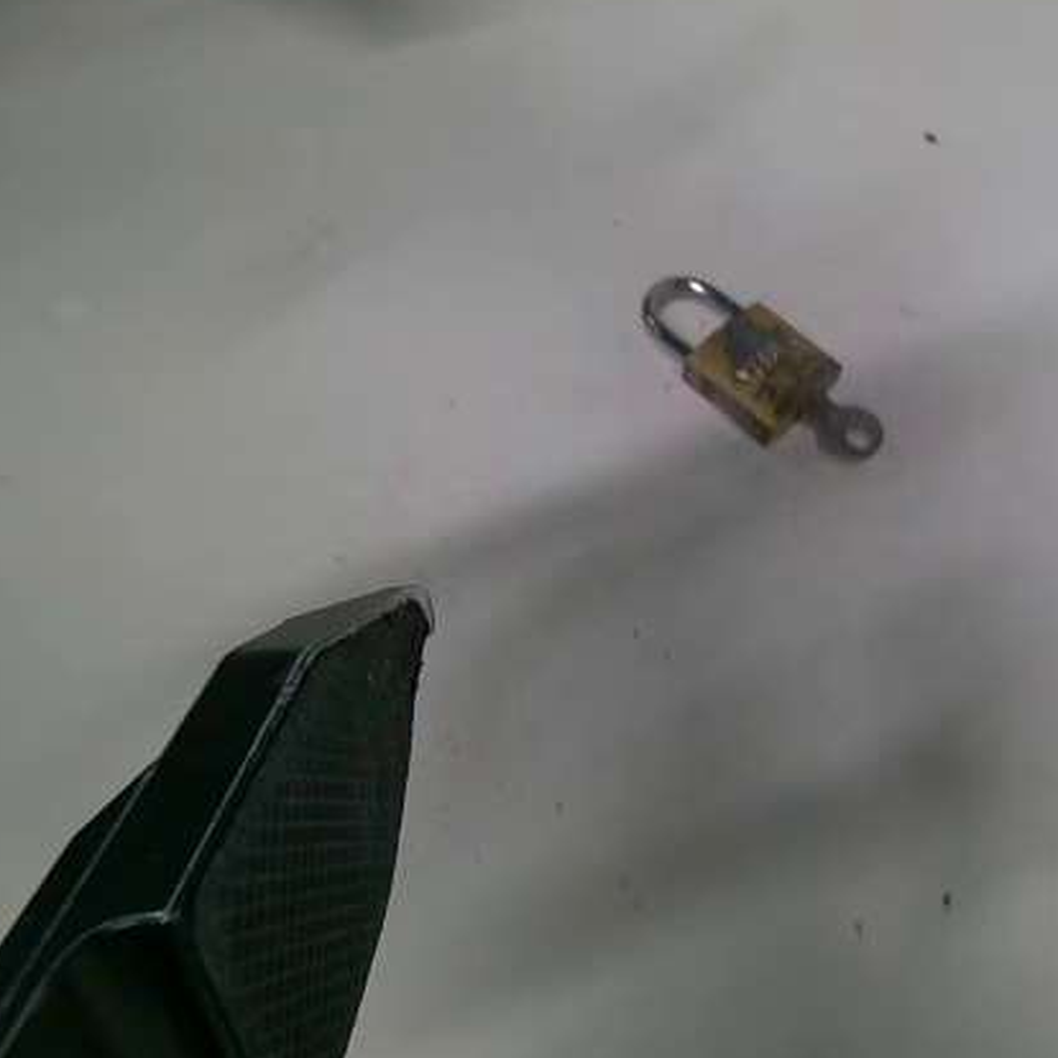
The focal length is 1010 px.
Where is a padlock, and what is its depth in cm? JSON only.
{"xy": [755, 366], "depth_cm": 19.8}
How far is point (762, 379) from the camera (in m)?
0.198
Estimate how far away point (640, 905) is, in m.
0.150
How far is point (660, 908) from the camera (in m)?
0.151
